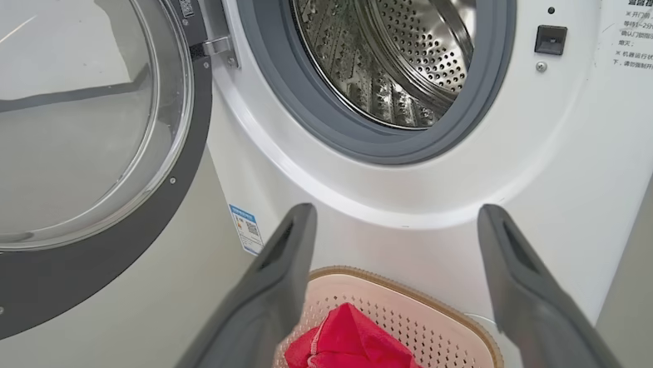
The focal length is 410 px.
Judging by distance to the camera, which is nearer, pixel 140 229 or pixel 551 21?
pixel 551 21

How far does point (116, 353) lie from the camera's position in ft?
2.215

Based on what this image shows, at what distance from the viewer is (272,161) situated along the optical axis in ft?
1.889

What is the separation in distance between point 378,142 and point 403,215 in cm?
9.2

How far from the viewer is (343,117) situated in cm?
52.5

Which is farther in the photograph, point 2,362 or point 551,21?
point 2,362

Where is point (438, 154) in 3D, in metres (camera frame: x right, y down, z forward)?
(0.116, -0.030, 0.416)

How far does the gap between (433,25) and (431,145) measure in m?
0.384

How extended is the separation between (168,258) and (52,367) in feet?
0.773

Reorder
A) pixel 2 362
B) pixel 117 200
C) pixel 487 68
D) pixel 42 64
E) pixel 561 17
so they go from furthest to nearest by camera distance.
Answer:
pixel 2 362
pixel 117 200
pixel 42 64
pixel 487 68
pixel 561 17

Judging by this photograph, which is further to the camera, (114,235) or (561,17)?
(114,235)

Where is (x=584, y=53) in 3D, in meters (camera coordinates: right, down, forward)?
(0.189, -0.095, 0.273)

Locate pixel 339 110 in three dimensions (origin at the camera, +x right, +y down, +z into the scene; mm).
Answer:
(17, -96, 536)

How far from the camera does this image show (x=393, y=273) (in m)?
0.532

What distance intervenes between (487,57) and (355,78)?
1.043 feet

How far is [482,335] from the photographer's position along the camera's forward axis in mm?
447

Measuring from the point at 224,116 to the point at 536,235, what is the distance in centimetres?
43.6

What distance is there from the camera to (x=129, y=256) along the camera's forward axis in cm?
49.2

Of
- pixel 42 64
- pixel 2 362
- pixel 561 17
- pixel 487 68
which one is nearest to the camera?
pixel 561 17

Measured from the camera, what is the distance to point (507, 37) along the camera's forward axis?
30.7 centimetres

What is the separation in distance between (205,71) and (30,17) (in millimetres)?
176

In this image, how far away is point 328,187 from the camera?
1.824ft

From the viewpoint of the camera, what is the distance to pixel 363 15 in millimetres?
696
